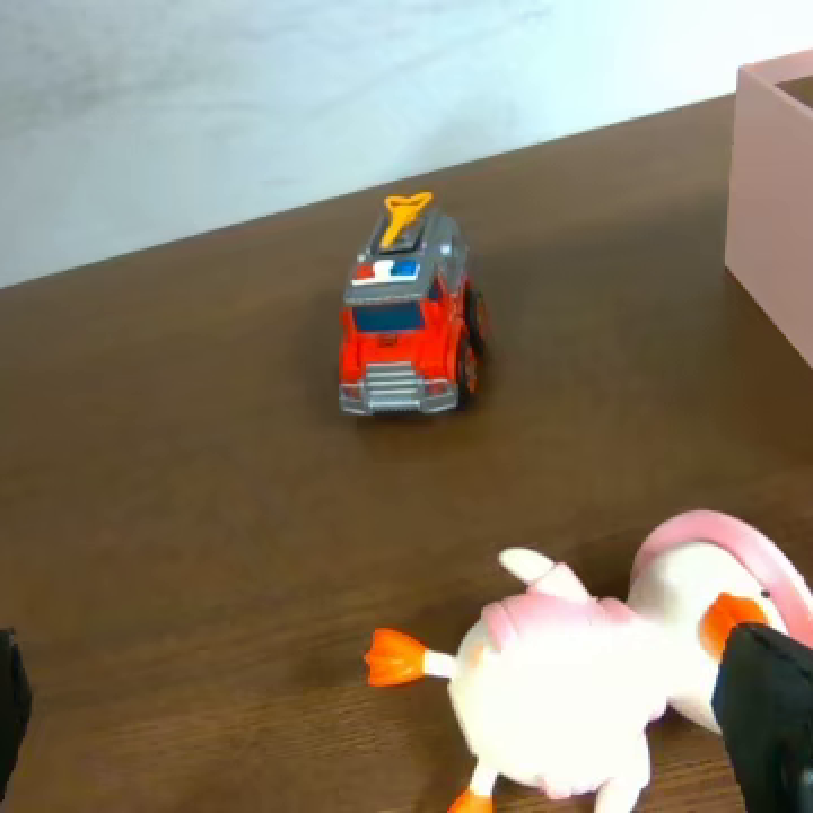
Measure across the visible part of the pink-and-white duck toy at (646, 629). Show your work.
Physical size ≈ 10.2 cm
Edges: (467, 743), (776, 547)
Size in the image = sqrt((776 - 467)^2 + (743 - 547)^2) = 366 px
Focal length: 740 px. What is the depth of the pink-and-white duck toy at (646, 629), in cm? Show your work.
Depth = focal length * physical size / size in the image = 740 * 10.2 / 366 = 20.6 cm
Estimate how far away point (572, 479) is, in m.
0.302
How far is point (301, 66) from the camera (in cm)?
53.1
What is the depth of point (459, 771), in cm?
22.2
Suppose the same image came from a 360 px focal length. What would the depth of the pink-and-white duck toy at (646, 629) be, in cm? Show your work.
Depth = focal length * physical size / size in the image = 360 * 10.2 / 366 = 10.0 cm
